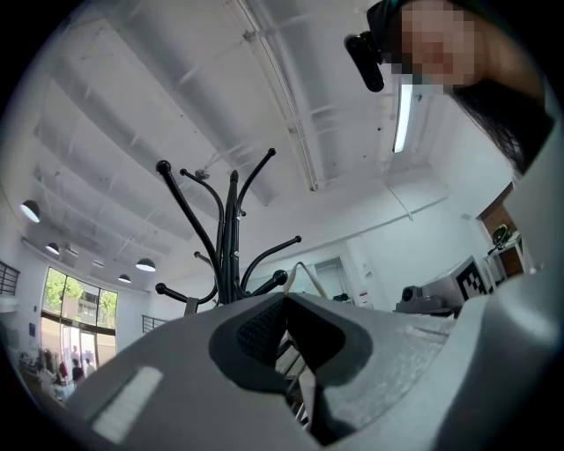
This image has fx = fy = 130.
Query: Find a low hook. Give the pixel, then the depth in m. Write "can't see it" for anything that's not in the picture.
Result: column 280, row 277, 0.17 metres
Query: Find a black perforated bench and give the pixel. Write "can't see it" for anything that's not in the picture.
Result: can't see it
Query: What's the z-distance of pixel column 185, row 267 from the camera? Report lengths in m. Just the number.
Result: 3.33
